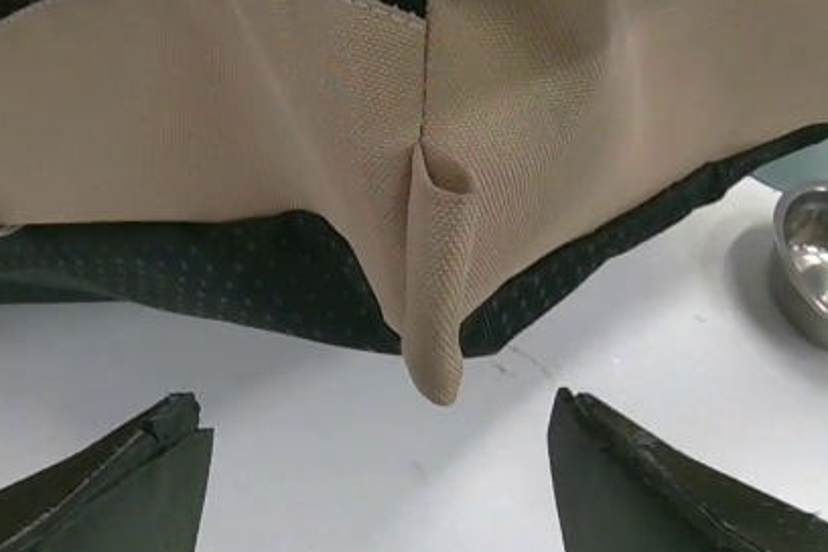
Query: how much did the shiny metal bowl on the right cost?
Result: Can't tell the bowl's price from a photo.
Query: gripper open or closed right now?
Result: Open
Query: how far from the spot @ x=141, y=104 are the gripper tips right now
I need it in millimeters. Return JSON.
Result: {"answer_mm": 84}
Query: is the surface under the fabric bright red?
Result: No, it's whitish
